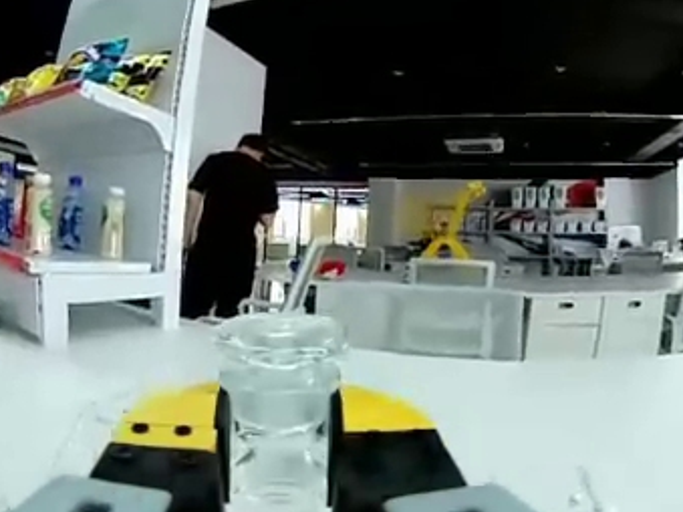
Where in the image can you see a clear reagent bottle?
(281,452)

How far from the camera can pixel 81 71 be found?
2.405 ft

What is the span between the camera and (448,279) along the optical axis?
2098mm

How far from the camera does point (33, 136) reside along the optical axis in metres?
0.983

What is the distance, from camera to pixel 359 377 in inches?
31.42

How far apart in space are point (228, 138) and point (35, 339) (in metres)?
2.808

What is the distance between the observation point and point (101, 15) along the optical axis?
1.090 meters

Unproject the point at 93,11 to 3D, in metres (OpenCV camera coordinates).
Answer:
(-0.856, -0.832, 1.116)

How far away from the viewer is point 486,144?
542.0 cm

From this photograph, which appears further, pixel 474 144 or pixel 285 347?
pixel 474 144

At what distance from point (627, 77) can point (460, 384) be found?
13.832ft

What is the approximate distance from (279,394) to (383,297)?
3.177ft

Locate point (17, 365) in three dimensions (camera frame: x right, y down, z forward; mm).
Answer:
(-524, 213, 545)

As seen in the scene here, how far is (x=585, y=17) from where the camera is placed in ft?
8.433

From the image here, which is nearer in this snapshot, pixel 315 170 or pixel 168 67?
pixel 168 67

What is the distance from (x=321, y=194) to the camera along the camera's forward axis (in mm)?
5572

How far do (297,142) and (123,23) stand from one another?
15.159 feet

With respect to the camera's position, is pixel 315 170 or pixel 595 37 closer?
pixel 595 37
